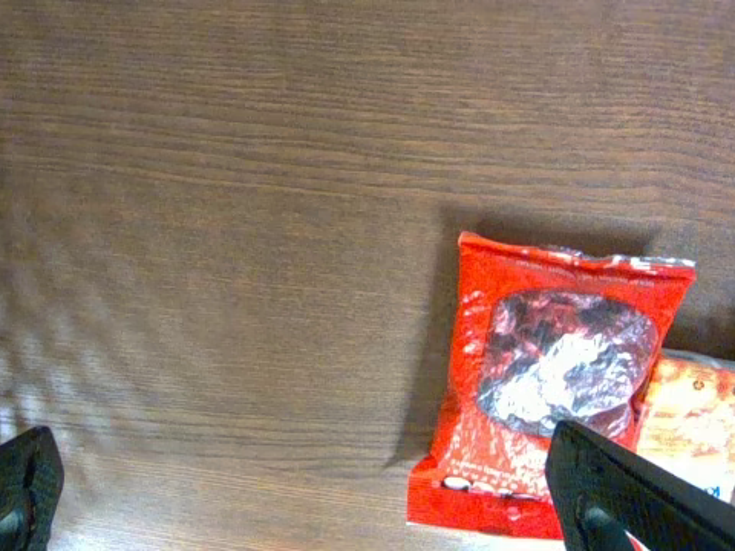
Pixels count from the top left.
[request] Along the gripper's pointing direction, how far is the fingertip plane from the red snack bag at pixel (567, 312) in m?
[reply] 0.139 metres.
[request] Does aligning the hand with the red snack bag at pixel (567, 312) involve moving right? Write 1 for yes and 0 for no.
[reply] 1
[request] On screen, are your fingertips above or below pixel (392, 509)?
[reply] Above.
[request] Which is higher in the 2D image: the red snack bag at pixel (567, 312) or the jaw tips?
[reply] The red snack bag at pixel (567, 312).
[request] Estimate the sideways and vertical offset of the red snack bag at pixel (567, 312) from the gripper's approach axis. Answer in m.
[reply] 0.127 metres to the right; 0.051 metres down.
